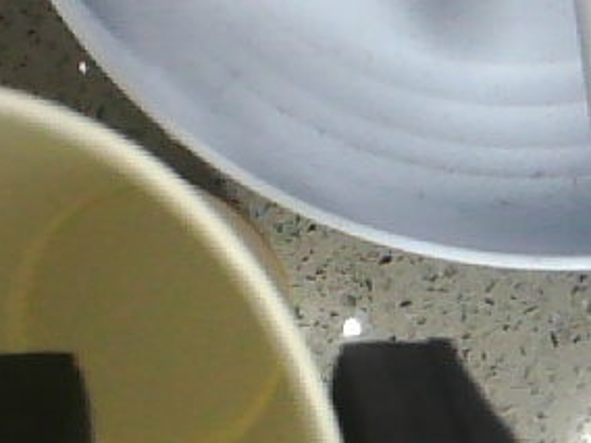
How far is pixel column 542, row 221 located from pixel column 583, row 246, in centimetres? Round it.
1 centimetre

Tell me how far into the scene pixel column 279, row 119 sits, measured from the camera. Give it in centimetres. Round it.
22 centimetres

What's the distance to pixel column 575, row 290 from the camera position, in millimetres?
236 millimetres

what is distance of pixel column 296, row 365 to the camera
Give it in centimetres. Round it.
9 centimetres

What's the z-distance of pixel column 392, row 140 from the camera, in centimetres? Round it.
22 centimetres

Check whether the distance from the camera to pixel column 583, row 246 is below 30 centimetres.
Yes

